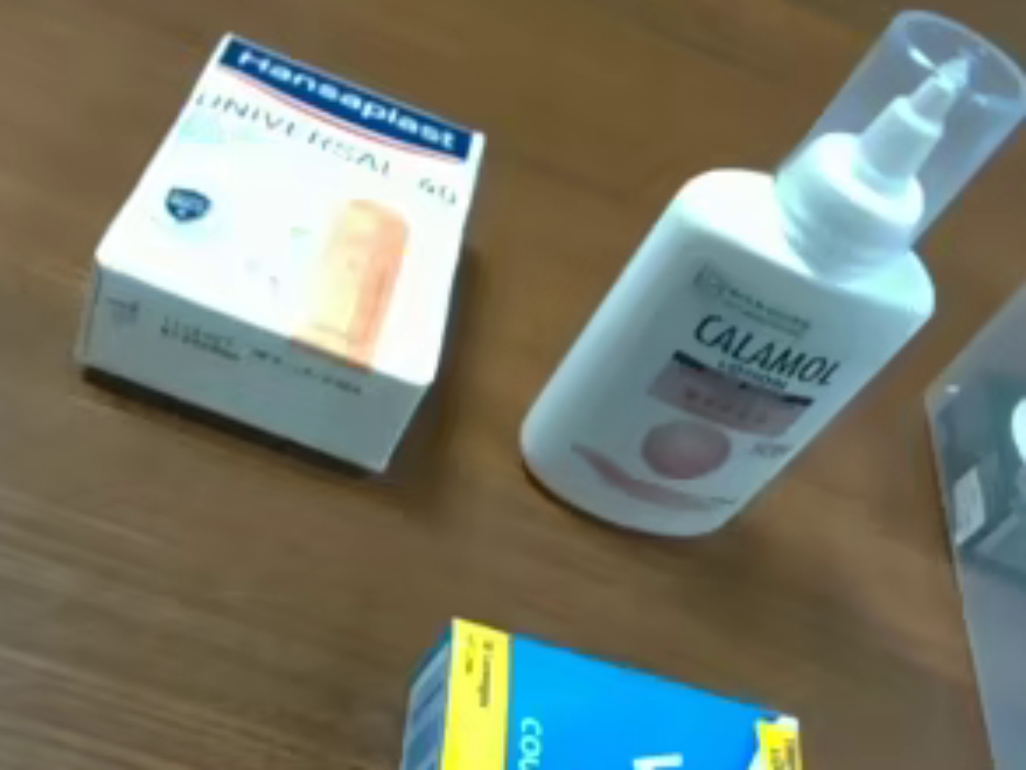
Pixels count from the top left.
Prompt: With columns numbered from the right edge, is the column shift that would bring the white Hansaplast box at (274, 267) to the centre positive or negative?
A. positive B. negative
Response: B

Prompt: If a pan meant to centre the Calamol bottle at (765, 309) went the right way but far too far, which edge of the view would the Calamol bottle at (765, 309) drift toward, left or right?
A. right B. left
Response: B

